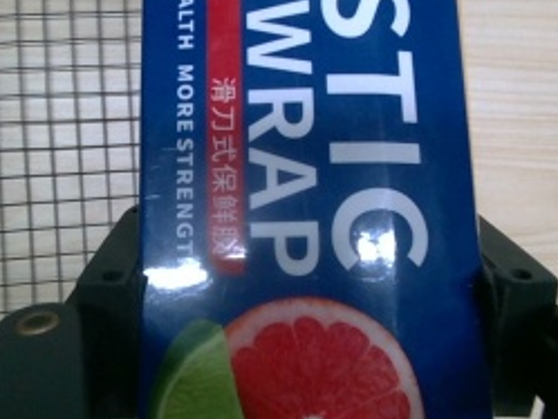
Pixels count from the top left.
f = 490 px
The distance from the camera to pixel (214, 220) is 7.8 cm.
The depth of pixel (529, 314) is 7.7 cm.
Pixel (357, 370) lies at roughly 7.5 cm from the camera.
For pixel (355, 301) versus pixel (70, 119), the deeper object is pixel (70, 119).
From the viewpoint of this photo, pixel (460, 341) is 7.7 cm away.
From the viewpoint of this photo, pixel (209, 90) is 8.1 cm away.
